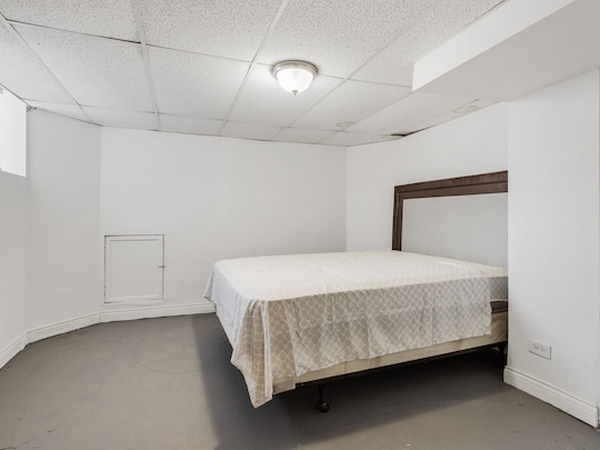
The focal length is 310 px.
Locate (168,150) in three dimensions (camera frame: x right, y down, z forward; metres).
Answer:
(-1.67, -0.94, 3.83)

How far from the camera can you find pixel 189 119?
3335 mm

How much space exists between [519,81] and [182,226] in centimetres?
357

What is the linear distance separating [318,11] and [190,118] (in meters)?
2.11

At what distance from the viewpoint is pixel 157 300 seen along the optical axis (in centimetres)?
376

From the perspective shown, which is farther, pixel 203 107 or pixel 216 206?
pixel 216 206

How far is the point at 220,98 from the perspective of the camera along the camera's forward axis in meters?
2.76

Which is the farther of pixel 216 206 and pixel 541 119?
pixel 216 206

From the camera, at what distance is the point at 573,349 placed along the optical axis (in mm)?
2040

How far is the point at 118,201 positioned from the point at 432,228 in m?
3.71

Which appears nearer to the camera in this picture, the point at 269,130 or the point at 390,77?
the point at 390,77

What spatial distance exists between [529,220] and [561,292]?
0.51m

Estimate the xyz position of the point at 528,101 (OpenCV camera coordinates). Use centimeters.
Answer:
(162, -88, 231)

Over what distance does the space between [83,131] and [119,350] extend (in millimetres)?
2397

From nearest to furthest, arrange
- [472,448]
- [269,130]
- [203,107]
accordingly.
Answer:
[472,448]
[203,107]
[269,130]

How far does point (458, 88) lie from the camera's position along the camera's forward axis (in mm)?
2225

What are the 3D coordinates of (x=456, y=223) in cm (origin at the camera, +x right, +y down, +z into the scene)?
(162, -1, 331)

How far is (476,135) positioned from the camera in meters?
3.22

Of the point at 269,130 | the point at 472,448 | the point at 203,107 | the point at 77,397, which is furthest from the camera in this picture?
the point at 269,130

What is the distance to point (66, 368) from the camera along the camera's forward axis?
2.40 m

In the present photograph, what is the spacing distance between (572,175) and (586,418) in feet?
4.88

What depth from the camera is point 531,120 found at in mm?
2283

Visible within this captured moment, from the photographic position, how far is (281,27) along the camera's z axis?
1.74 meters
